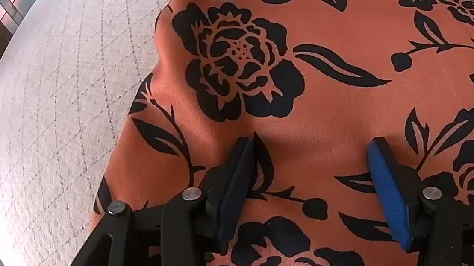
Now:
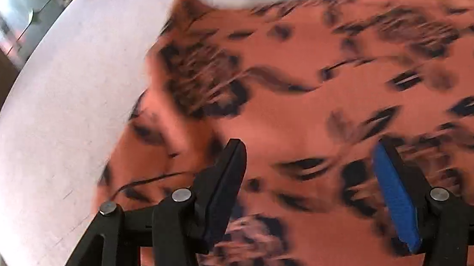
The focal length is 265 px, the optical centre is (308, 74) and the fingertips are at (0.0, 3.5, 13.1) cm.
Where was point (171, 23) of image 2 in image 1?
out of view
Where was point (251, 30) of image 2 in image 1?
out of view
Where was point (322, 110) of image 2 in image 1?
[396, 109]
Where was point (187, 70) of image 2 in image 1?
[213, 44]
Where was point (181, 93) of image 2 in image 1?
[208, 77]
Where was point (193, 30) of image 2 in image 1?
out of view
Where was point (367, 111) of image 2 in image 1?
[449, 111]
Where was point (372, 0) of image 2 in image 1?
out of view
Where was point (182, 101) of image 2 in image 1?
[211, 90]
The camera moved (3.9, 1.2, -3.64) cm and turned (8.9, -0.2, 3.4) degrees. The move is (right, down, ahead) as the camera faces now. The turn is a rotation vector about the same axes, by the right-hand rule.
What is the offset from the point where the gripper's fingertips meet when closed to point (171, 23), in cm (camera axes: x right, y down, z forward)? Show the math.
In image 1: out of view, so can't triangulate
Estimated depth ≈ 18.1 cm
Right of the camera ≈ -10.6 cm
Down from the camera ≈ -4.0 cm
From the fingertips = (right, down, depth) − fingertips = (-10.6, -4.0, 18.1) − (0.0, 3.5, 13.1) = (-10.6, -7.5, 5.0) cm
If I closed now, would that point be between the fingertips? no
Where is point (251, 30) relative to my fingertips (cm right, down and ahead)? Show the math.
In image 1: out of view, so can't triangulate
Estimated depth ≈ 20.2 cm
Right of the camera ≈ -4.4 cm
Down from the camera ≈ -3.5 cm
From the fingertips = (right, down, depth) − fingertips = (-4.4, -3.5, 20.2) − (0.0, 3.5, 13.1) = (-4.4, -7.0, 7.1) cm
If I closed now, would that point be between the fingertips? no
